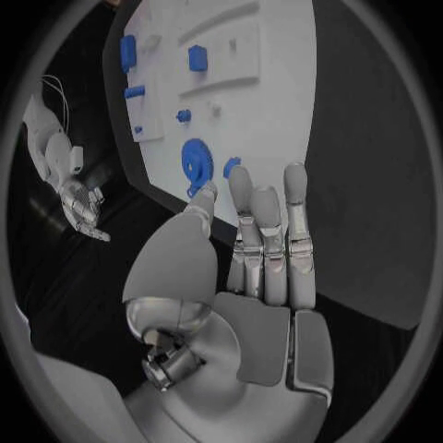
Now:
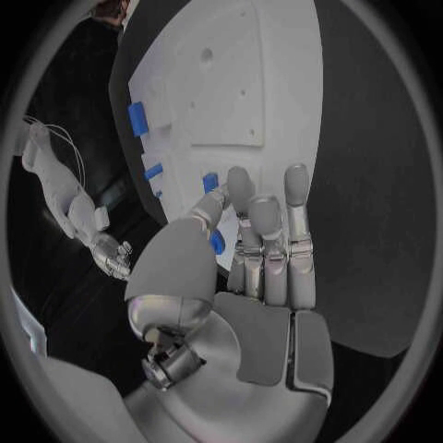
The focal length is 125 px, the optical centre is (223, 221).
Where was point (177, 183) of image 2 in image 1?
[159, 104]
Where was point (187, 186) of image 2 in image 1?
[170, 100]
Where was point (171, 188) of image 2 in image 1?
[151, 113]
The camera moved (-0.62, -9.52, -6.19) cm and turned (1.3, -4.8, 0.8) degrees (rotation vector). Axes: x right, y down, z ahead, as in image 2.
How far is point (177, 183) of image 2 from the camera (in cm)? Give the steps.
Match in image 1: (159, 104)
Lens distortion: too large to triangulate
Depth ≈ 23.8 cm
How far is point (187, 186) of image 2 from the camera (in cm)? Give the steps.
Match in image 1: (170, 100)
Lens distortion: too large to triangulate
Depth ≈ 22.1 cm
